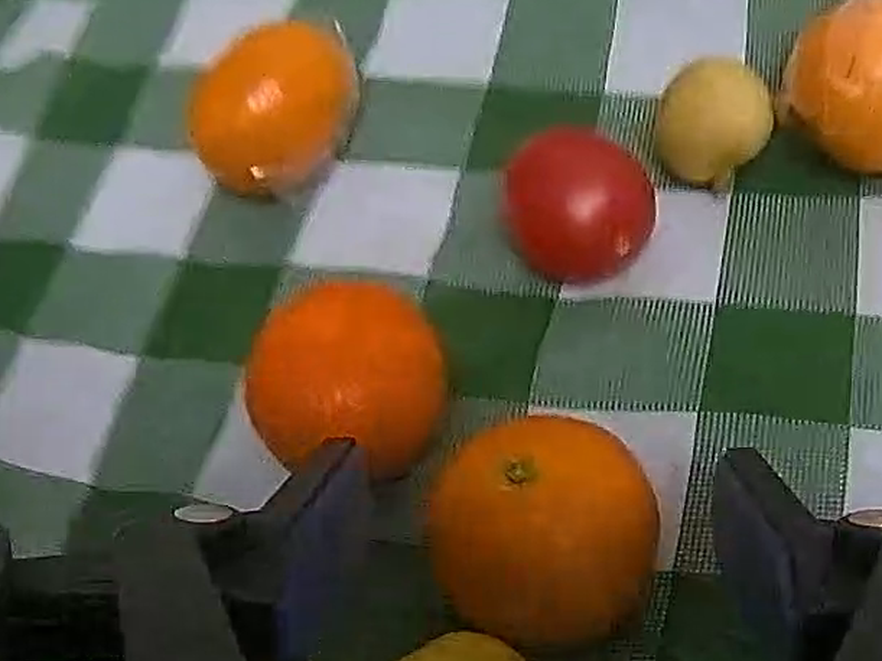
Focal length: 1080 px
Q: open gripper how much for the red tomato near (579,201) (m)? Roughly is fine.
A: 0.03
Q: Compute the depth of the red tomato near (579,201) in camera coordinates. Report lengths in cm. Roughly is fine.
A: 22
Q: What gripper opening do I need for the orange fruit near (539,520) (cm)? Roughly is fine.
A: 4
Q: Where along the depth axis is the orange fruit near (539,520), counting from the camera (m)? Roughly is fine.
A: 0.16
